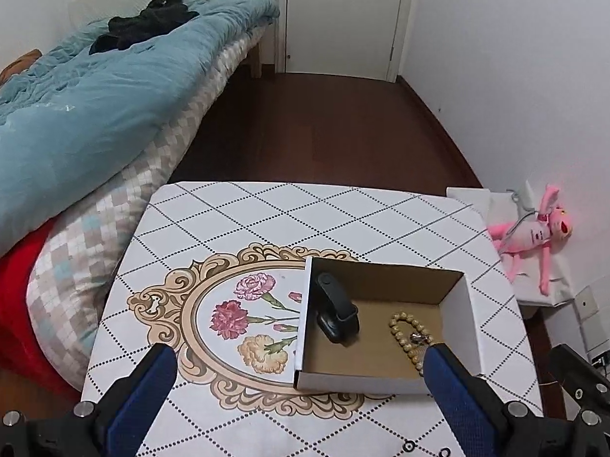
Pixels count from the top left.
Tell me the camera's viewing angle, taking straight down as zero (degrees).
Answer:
43 degrees
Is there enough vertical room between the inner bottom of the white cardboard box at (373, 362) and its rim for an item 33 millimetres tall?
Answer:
Yes
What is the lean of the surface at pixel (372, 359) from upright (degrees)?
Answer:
89 degrees
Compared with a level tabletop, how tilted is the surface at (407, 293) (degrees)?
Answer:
86 degrees
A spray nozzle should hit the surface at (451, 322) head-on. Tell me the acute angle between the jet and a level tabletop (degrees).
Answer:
3 degrees
